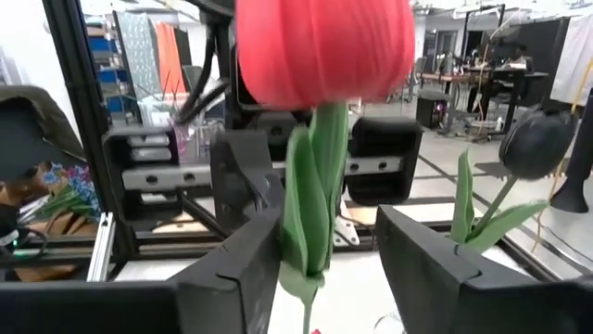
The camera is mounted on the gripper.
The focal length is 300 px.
From the camera's view, which side of the leaf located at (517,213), right or left, is farther from the gripper?
=> right
Which border of the image, right or left, is nearer to the leaf?
=> right
